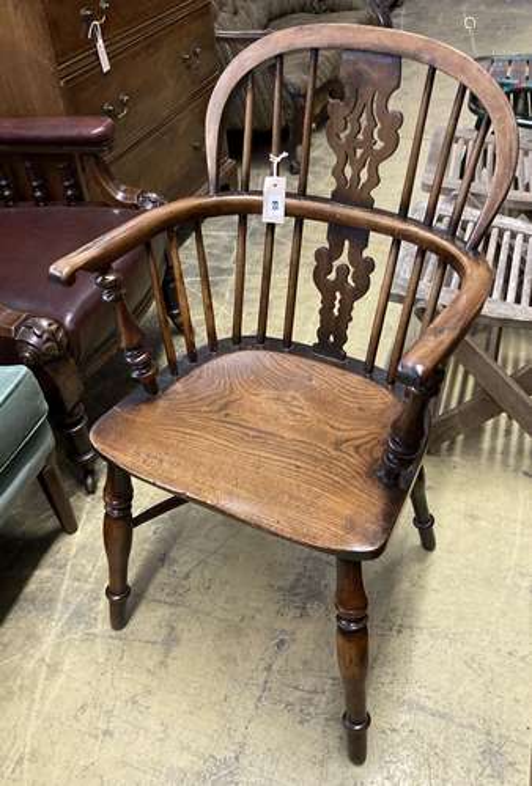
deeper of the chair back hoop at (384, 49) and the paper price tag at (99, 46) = The paper price tag
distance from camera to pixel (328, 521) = 1.27 metres
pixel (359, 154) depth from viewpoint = 1.39 metres
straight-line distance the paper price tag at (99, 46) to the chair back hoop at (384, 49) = 0.78 metres
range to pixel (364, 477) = 1.33 metres
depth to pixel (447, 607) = 1.61 metres
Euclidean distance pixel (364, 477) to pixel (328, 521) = 0.09 metres
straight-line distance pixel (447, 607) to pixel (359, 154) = 0.72 metres
